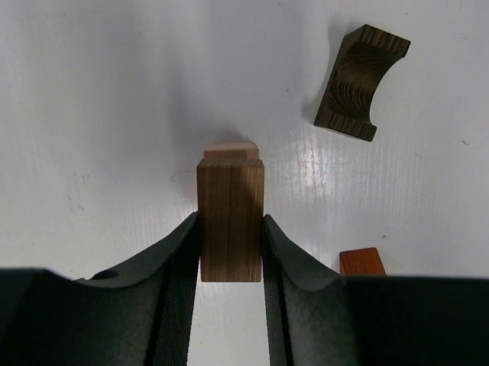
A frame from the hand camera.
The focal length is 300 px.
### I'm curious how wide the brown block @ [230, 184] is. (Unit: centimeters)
2.8

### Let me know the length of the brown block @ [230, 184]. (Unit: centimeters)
5.8

